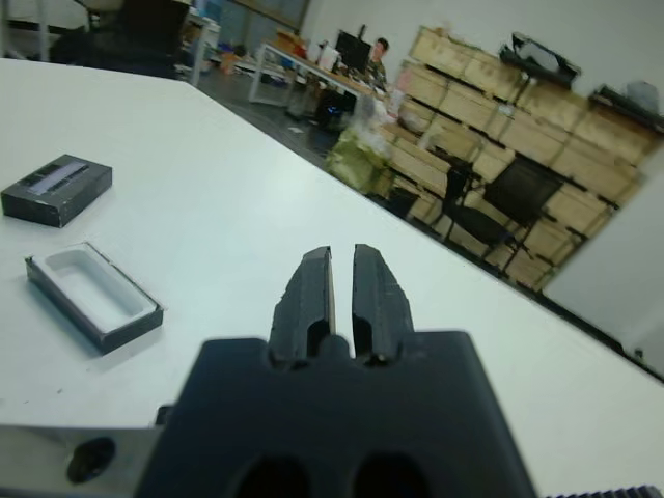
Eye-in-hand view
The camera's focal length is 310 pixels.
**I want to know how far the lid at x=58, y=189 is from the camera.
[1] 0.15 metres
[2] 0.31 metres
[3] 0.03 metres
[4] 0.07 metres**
2

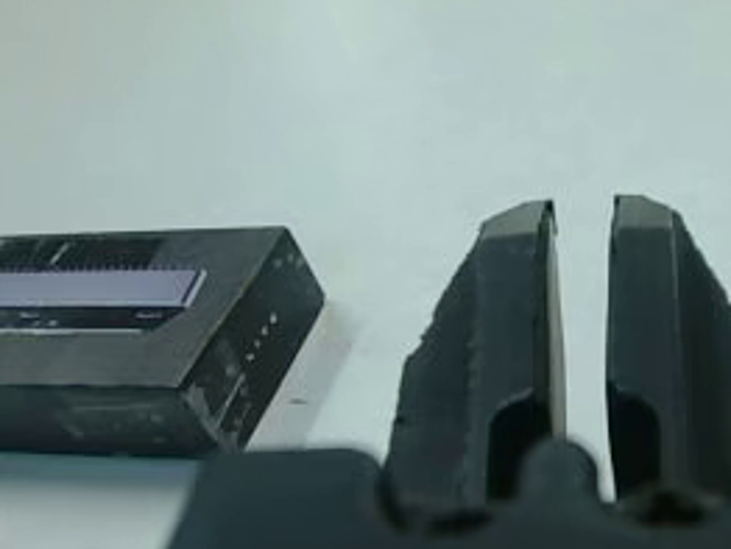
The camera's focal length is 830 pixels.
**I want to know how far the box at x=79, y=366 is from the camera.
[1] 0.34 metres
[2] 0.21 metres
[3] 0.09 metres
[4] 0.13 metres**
2

